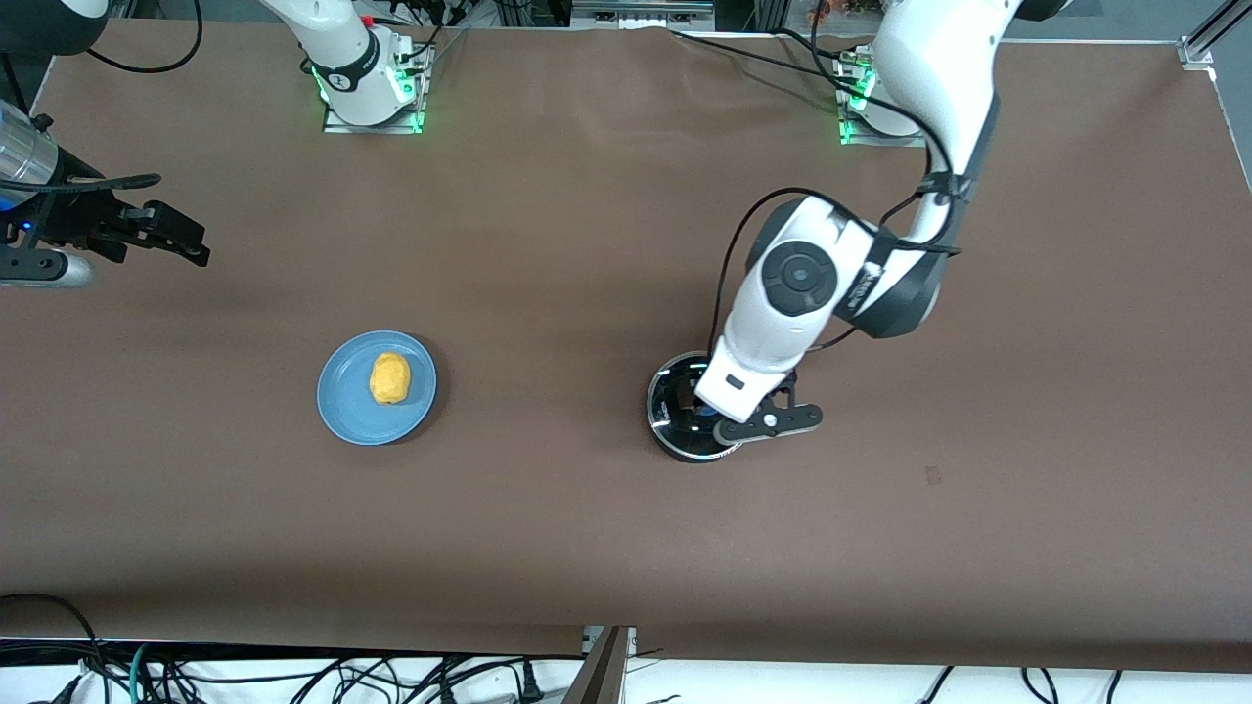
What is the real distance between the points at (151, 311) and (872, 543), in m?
1.298
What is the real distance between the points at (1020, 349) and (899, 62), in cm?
72.0
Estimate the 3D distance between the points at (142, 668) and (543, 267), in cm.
87.8
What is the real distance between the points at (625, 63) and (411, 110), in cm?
44.2
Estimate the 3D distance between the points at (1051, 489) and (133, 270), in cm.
163.8
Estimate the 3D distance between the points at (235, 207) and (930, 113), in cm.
118.8
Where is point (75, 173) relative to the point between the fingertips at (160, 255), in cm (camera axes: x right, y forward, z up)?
3.4, -14.6, 4.8
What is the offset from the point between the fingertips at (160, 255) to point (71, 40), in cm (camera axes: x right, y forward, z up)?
10.4, -23.0, 12.0
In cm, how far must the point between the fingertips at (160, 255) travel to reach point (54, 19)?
30.1
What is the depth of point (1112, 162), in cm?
123.4
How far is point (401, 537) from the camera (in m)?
1.009
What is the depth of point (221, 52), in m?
1.325
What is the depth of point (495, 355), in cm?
110.8
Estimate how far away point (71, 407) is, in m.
1.082
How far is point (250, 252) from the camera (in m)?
1.171
